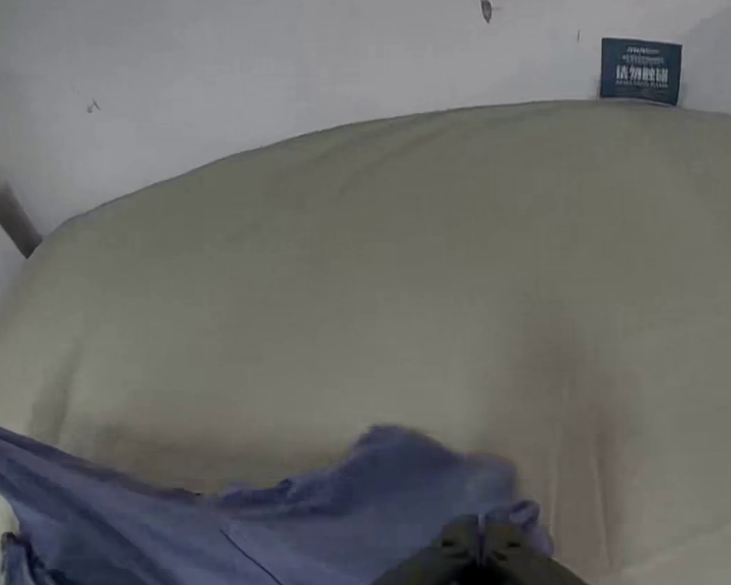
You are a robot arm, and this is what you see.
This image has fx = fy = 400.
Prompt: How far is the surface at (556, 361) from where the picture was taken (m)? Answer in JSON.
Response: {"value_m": 0.281}

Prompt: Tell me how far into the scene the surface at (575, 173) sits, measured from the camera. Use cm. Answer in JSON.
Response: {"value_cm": 45.0}

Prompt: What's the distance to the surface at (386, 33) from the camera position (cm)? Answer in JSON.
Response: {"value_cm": 68.7}

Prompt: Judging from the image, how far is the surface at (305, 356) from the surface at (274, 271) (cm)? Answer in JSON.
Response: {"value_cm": 14.9}

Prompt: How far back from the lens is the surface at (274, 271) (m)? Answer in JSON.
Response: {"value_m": 0.481}

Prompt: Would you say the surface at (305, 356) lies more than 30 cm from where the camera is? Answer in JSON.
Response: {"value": true}

